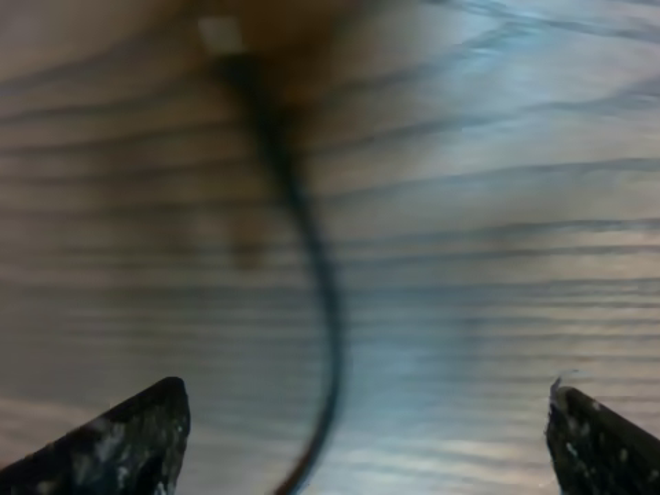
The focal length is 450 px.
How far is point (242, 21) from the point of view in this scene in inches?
3.83

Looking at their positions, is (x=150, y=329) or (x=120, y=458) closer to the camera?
(x=120, y=458)

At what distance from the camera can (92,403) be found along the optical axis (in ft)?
0.470

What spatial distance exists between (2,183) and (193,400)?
0.077 m

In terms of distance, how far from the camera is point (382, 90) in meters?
0.100

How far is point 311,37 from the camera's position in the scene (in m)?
0.097

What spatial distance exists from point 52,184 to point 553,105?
121 mm

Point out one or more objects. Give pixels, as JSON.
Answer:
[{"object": "cable", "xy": [308, 235]}]

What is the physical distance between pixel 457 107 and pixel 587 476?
79 mm

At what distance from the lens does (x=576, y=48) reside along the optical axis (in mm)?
93

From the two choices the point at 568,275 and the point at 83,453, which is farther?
the point at 568,275

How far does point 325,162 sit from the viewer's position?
108 mm

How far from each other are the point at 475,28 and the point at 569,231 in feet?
0.181

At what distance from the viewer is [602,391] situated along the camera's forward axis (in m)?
0.127

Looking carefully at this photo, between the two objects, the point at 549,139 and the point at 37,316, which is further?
the point at 37,316

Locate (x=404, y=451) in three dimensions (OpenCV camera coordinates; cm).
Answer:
(2.4, 6.6, 14.2)

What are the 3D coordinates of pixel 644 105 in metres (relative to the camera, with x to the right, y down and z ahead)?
(0.073, -0.033, 0.096)

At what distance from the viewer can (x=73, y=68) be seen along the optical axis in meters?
0.104
